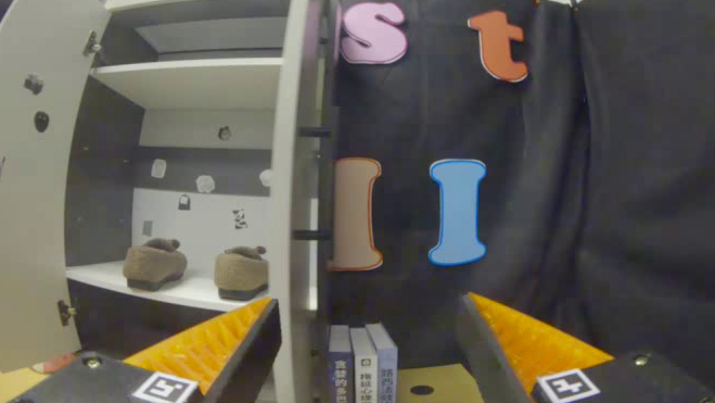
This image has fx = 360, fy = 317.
* **camera-to-spot at pixel x=130, y=261 distance:** 0.486 m
* **distance from the spot at pixel x=582, y=106 to the spot at pixel x=182, y=128:** 1.174 m
* **the spot at pixel x=582, y=106 z distance from camera:** 0.902 m
